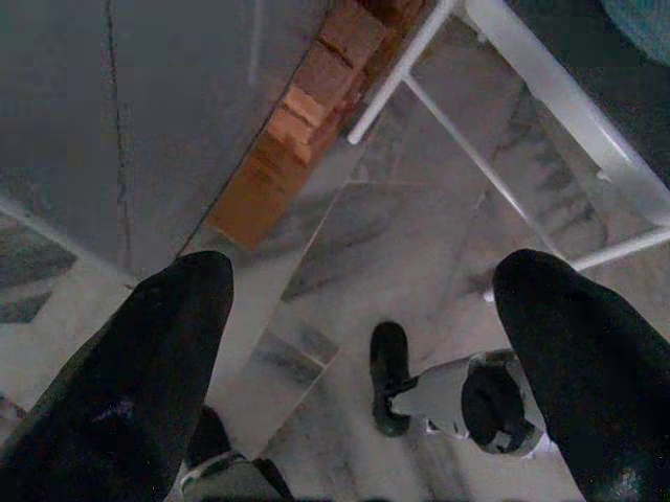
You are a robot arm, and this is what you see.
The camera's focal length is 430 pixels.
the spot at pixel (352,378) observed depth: 703 mm.
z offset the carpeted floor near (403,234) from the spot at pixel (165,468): No carpeted floor in view.
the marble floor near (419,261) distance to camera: 770 mm.
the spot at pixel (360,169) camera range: 779 mm.
